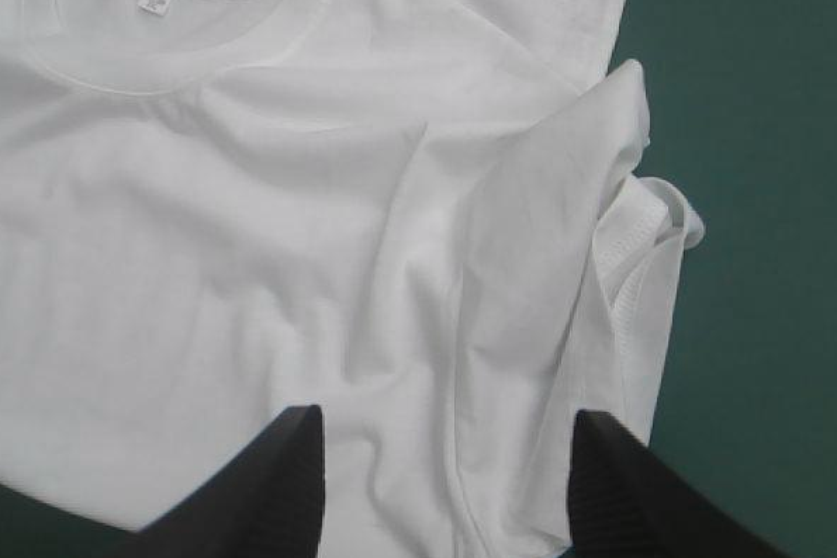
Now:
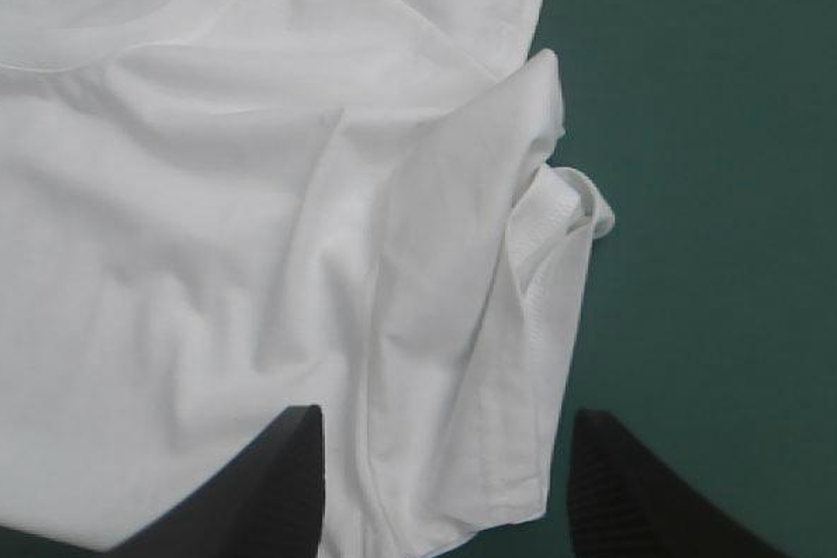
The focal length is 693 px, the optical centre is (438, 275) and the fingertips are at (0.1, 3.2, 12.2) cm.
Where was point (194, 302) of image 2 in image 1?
[286, 314]
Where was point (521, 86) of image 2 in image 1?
[606, 98]
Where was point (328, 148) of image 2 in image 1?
[412, 162]
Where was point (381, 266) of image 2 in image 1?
[466, 278]
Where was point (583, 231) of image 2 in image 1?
[672, 242]
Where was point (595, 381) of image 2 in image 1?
[686, 393]
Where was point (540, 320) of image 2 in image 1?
[628, 332]
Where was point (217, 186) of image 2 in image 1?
[306, 201]
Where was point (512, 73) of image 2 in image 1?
[595, 85]
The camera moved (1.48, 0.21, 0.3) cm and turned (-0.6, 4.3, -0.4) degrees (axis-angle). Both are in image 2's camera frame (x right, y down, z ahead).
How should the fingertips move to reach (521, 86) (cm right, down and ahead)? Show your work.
Match in image 1: (606, 98)
Lens distortion: small
Without the rotation = (606, 98) rotated by (0.6, -4.3, 0.4) degrees = (553, 94)
Disparity in x = 553 - 521 = 32 px
Pixels from centre = 553 - 438 = 115 px
Depth = (focal length · move right - pixels from centre · move ahead) / disparity = (693 · 1.48 - 115 · 0.3) / 32 = (1025.64 - 34.5) / 32 = 991.14 / 32 = 31.0 cm
Right of the camera = (x - centre x) · depth / focal length = (521 - 438) · 31.0 / 693 = 3.7 cm
Down from the camera = (y - centre y) · depth / focal length = (86 - 275) · 31.0 / 693 = -8.5 cm
From the fingertips = (right, down, depth) - fingertips = (3.7, -8.5, 31.0) - (0.1, 3.2, 12.2) = (3.6, -11.7, 18.8) cm
Between the fingers? no
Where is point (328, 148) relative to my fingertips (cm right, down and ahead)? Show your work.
Match in image 1: (412, 162)
Lens distortion: small
Without the rotation = (412, 162) rotated by (0.6, -4.3, 0.4) degrees = (360, 154)
Disparity in x = 360 - 328 = 32 px
Pixels from centre = 360 - 438 = -78 px
Depth = (focal length · move right - pixels from centre · move ahead) / disparity = (693 · 1.48 - (-78) · 0.3) / 32 = (1025.64 - (-23.4)) / 32 = 1049.04 / 32 = 32.8 cm
Right of the camera = (x - centre x) · depth / focal length = (328 - 438) · 32.8 / 693 = -5.2 cm
Down from the camera = (y - centre y) · depth / focal length = (148 - 275) · 32.8 / 693 = -6.0 cm
From the fingertips = (right, down, depth) - fingertips = (-5.2, -6.0, 32.8) - (0.1, 3.2, 12.2) = (-5.3, -9.2, 20.6) cm
Between the fingers? no
